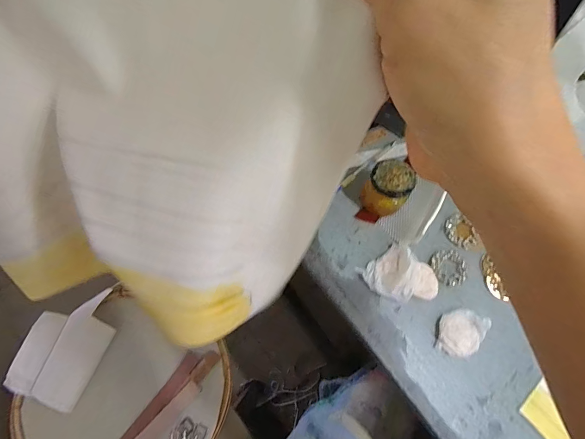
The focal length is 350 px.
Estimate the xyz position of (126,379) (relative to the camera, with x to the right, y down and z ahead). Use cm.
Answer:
(-28.8, 27.8, 59.8)

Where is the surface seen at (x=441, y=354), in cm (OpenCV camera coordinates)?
(18.5, 16.8, 43.9)

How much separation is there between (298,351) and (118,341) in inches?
23.89

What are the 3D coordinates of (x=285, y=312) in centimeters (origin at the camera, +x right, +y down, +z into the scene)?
(-2.2, 29.7, 111.9)

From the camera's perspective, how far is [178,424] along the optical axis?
1.904ft

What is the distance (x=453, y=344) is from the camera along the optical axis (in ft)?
1.44

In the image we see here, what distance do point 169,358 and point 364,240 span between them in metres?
0.40

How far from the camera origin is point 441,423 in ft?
1.35

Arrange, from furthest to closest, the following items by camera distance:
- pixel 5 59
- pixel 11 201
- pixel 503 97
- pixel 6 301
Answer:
pixel 6 301
pixel 11 201
pixel 5 59
pixel 503 97

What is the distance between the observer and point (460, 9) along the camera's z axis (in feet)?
0.37

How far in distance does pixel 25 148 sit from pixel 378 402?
59.4 cm

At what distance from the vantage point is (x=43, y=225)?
362mm

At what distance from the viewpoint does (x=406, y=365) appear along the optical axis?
436 mm

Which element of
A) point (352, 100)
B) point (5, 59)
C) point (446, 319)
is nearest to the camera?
point (352, 100)

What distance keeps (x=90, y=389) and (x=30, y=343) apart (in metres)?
0.13

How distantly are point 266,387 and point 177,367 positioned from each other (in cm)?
51.2

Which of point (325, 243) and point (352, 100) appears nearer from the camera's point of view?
point (352, 100)

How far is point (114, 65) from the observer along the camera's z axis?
0.23 meters

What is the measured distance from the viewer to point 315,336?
43.19 inches

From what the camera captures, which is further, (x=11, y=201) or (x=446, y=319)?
(x=446, y=319)

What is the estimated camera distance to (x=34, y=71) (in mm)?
274

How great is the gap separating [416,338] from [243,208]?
357mm

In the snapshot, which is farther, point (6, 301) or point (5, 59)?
point (6, 301)
